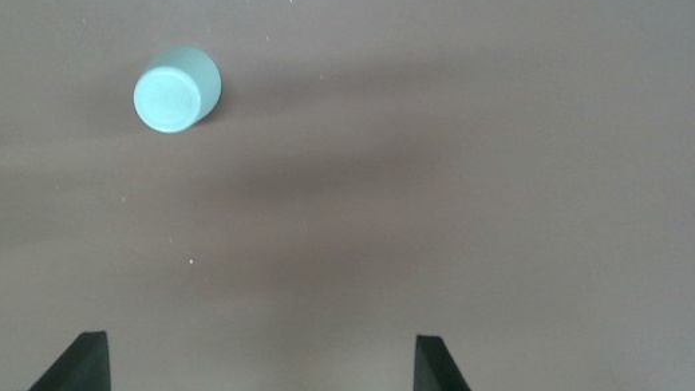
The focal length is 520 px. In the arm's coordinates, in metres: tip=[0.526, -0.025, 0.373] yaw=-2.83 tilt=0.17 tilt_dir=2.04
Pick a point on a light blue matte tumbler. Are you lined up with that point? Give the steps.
Light blue matte tumbler: at (178, 90)
Spot straight below the gripper: (276, 113)
Error right in the image ≈ -0.080 m
Error up in the image ≈ 0.037 m
Image right, in the arm's axes = (cos(yaw), sin(yaw)) = (cos(-2.83), sin(-2.83)) = (-0.952, -0.307)
Image up, in the arm's axes = (-sin(yaw), cos(yaw)) = (0.307, -0.952)
Move = error right × image right + error up × image up = -0.080 × (-0.952, -0.307) + 0.037 × (0.307, -0.952) = (0.088, -0.011) m
Target = tip + move = (0.526, -0.025) + (0.088, -0.011) = (0.614, -0.036) m
Length of the move = √(0.088² + (-0.011)²) = 0.089 m
Lined up (within 0.02 m)? 0.089 ≥ 0.02, so no
